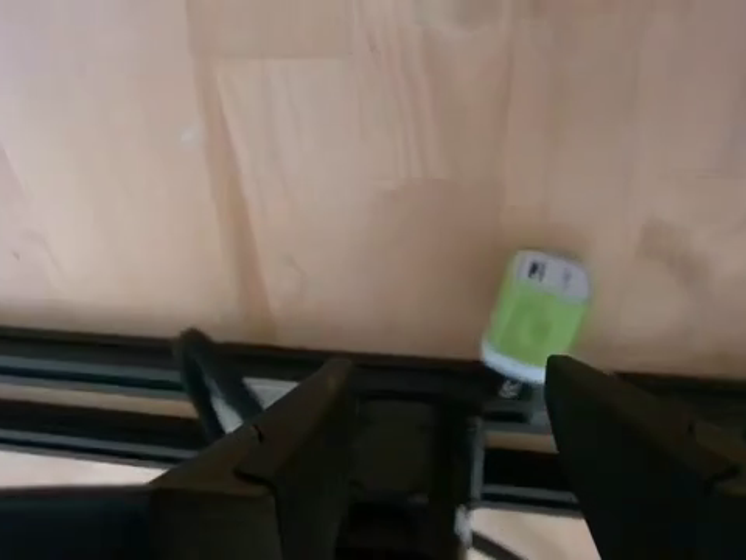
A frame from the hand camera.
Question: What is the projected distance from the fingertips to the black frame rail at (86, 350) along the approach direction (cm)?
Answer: 11.6 cm

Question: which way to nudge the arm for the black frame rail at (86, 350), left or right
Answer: left

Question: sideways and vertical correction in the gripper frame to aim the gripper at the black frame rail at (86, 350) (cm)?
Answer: left by 16.1 cm / down by 5.5 cm

